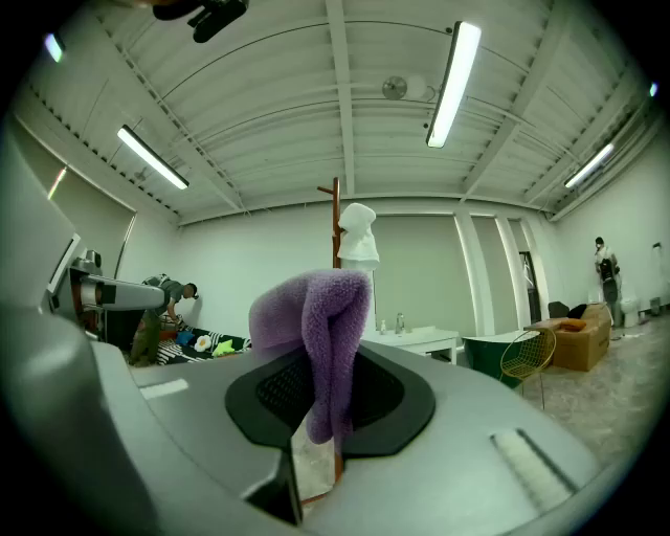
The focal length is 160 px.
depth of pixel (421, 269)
200 centimetres
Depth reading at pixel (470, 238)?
204 centimetres
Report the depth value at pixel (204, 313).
207 centimetres
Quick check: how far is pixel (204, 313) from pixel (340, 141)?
317 centimetres
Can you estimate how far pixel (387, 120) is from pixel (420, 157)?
70 centimetres
